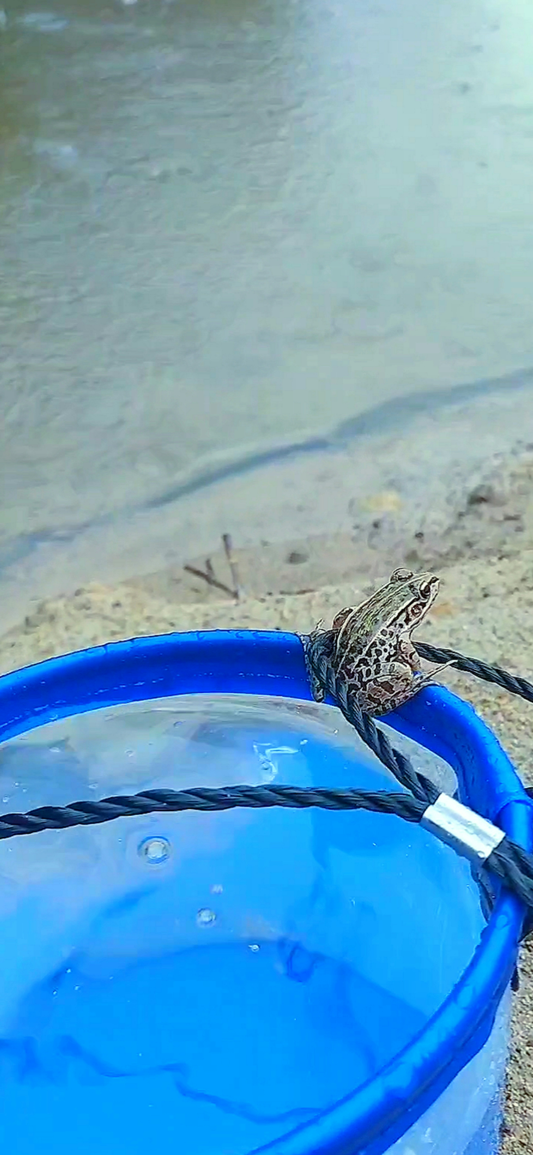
Along the camera's viewing axis, the frog is 69 cm out.
The distance from the camera to the silver crimp sleeve is 58 cm.
The frog near column 383, row 643 and the point at column 406, row 934 sit about 13 cm from each other.
